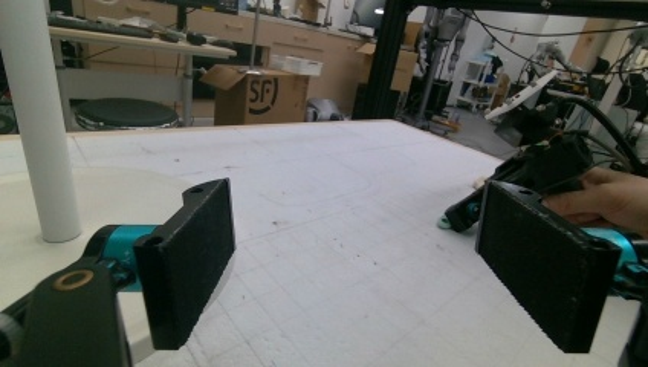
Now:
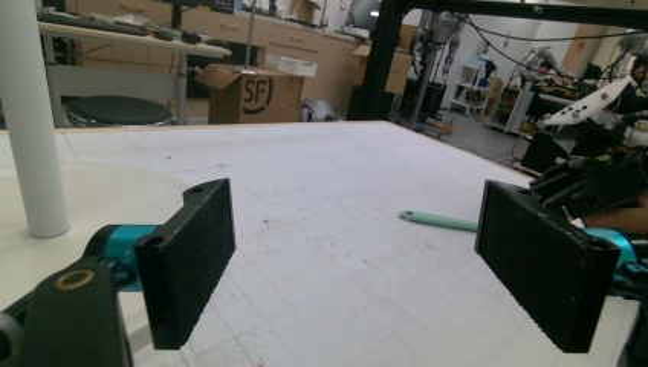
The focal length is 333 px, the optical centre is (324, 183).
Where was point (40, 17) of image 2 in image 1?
[49, 22]
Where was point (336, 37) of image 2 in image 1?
[341, 35]
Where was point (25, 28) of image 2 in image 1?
[36, 34]
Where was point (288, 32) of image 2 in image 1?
[292, 32]
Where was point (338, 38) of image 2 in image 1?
[342, 37]
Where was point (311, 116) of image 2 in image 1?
[316, 116]
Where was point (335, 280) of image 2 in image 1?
[345, 282]
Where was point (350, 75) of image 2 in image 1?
[355, 74]
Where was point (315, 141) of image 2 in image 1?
[322, 141]
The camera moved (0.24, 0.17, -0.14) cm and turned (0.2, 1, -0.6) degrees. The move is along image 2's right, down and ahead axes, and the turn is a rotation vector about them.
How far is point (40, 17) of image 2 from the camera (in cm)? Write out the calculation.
Same point in image 1: (49, 22)
Lens distortion: small
Without the rotation = (49, 22) rotated by (-0.2, -1, 0.6) degrees = (41, 18)
Disparity in x = 41 - 40 = 1 px, too small to triangulate
Estimated depth ≈ 122.6 cm
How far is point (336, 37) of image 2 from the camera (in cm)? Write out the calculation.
Same point in image 1: (341, 35)
Lens distortion: small
Without the rotation = (341, 35) rotated by (-0.2, -1, 0.6) degrees = (337, 37)
Disparity in x = 337 - 336 = 1 px, too small to triangulate
Estimated depth ≈ 310.6 cm
